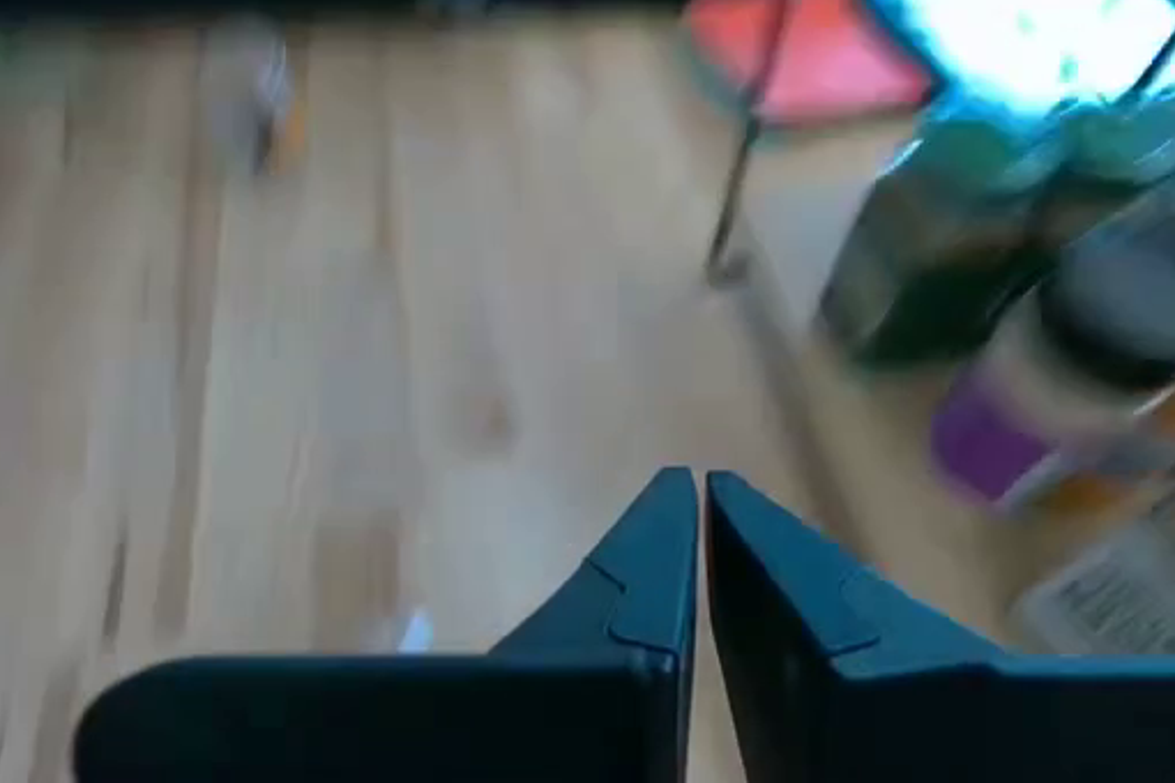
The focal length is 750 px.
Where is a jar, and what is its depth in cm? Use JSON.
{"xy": [1095, 344], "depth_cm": 19.6}
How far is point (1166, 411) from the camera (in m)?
0.229
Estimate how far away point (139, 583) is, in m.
0.276
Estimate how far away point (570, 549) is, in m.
0.303
